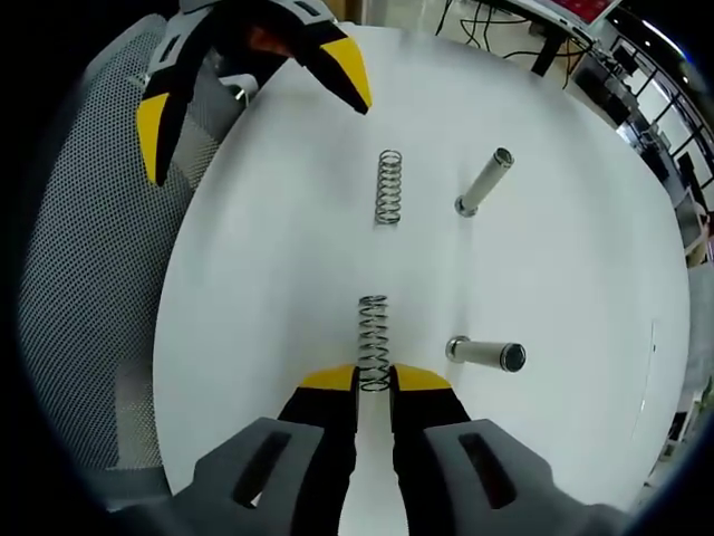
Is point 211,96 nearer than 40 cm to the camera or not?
yes

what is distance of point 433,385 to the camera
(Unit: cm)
8.1 cm

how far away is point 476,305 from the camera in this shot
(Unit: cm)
13.3 cm

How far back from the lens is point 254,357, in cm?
12.0 cm

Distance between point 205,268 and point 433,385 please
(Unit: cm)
15.2 cm

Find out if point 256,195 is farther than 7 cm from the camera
yes

